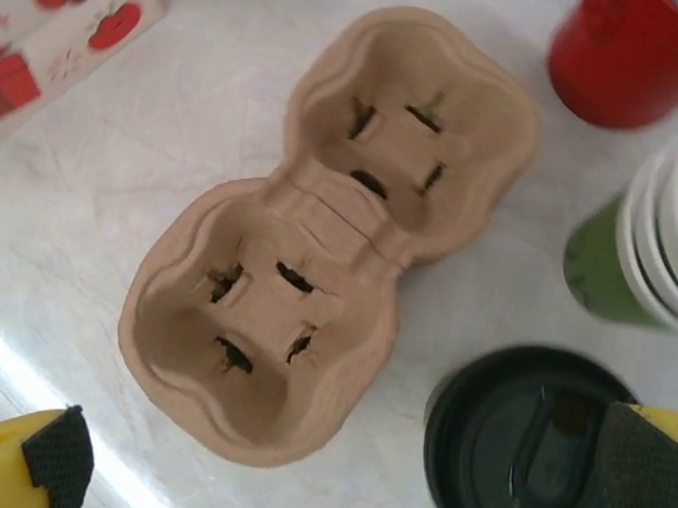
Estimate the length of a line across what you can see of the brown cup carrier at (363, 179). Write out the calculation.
Real size ≈ 21.0 cm
Edge pixels: (180, 424), (468, 40)
Size in pixels = √((468 − 180)² + (424 − 40)²) = 480 px
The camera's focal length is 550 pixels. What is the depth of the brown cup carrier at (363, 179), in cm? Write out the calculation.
Distance = focal length × real size / size in pixels = 550 × 21.0 / 480 = 24.1 cm
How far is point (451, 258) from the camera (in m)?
0.33
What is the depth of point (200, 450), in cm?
31.5
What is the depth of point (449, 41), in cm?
25.4
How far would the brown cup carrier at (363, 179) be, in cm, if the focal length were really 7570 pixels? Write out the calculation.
Distance = focal length × real size / size in pixels = 7570 × 21.0 / 480 = 331.2 cm
